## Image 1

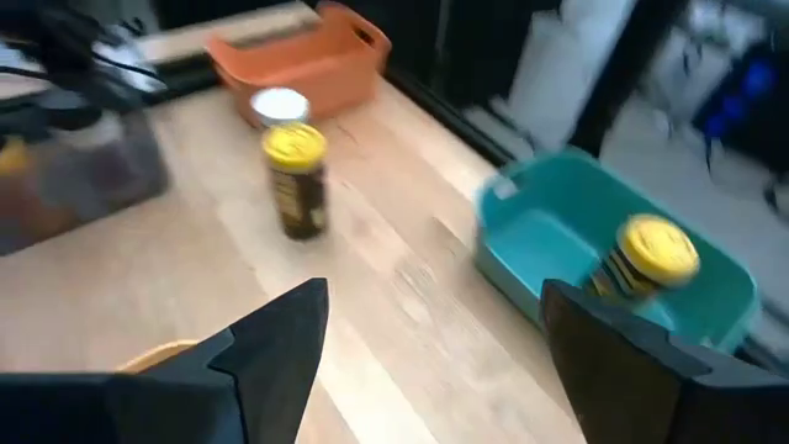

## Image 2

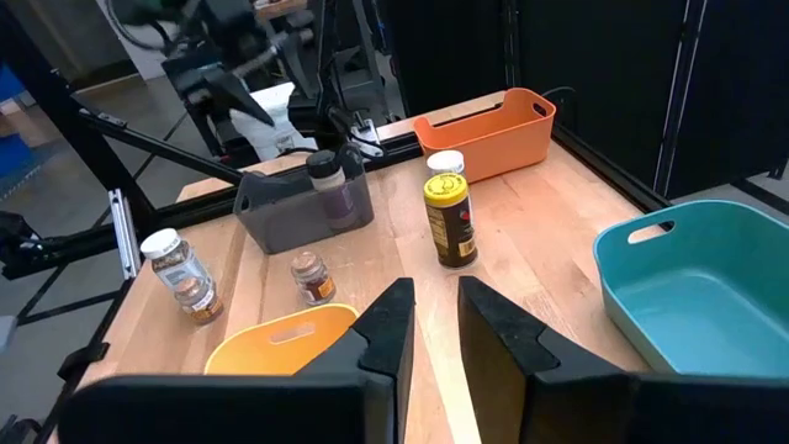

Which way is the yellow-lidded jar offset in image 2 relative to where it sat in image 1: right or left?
Right.
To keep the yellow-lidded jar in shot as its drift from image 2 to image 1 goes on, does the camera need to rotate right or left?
Left.
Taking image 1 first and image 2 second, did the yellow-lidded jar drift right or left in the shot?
Right.
